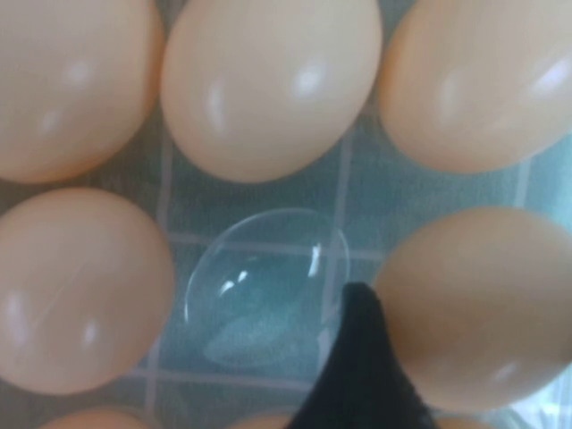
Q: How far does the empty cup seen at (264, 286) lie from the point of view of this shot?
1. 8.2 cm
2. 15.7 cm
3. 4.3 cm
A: 2
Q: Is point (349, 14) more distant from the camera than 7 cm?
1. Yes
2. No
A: 1
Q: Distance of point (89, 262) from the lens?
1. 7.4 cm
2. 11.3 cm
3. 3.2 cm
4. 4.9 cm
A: 2
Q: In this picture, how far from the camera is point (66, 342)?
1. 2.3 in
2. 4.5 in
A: 2
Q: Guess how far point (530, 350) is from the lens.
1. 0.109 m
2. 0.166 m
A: 1
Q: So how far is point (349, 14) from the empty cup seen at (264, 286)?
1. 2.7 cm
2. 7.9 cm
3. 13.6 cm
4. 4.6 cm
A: 2
